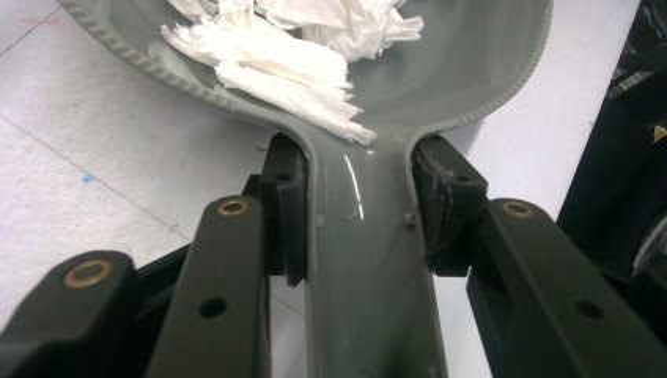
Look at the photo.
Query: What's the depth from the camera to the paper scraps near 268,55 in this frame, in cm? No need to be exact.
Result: Around 10 cm.
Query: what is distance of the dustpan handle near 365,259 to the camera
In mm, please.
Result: Around 87 mm.
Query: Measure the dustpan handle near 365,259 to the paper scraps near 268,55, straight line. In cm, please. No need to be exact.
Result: Around 7 cm.
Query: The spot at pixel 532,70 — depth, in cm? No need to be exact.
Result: Around 11 cm.
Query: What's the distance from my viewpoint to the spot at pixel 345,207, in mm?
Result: Around 93 mm.
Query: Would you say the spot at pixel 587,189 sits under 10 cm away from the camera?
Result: No.
